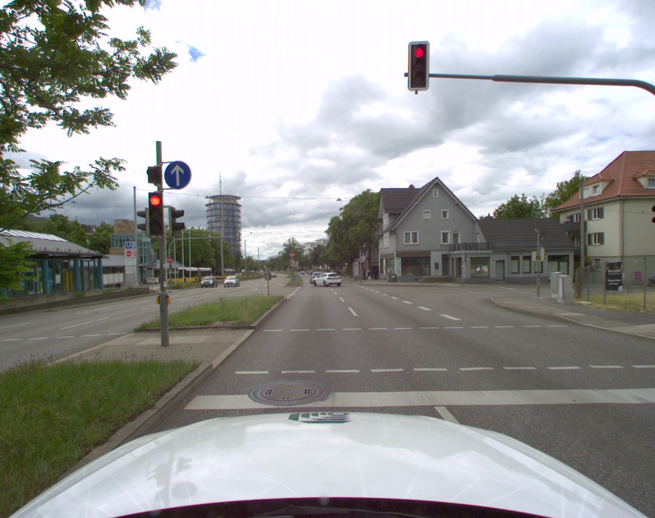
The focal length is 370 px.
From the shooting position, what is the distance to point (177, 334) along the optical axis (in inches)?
365

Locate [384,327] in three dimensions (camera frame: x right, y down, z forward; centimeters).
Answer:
(154, 185, 1011)

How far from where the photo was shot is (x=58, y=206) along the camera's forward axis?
11.3ft

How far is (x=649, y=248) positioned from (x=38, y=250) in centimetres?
5246

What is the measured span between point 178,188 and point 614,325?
444 inches

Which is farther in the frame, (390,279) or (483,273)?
(390,279)

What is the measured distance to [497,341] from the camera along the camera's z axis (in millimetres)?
8168

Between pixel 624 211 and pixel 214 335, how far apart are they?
47.2 metres

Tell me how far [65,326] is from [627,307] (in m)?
18.6

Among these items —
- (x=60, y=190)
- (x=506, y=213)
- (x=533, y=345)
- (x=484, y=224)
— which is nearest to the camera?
(x=60, y=190)

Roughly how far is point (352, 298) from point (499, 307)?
8074mm

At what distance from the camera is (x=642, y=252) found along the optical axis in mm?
40701

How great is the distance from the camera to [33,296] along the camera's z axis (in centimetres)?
2038

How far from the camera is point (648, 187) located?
41.3 m

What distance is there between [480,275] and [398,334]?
34.7 meters

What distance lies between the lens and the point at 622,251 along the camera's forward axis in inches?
1605

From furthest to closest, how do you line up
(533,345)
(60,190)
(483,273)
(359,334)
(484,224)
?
1. (484,224)
2. (483,273)
3. (359,334)
4. (533,345)
5. (60,190)

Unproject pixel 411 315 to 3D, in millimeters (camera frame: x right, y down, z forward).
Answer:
(2900, 1959, 13100)

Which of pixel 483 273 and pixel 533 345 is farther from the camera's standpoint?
pixel 483 273

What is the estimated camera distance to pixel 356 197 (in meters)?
65.7

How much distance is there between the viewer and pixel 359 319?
1175cm

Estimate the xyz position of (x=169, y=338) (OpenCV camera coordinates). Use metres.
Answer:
(-3.38, 1.68, 7.75)
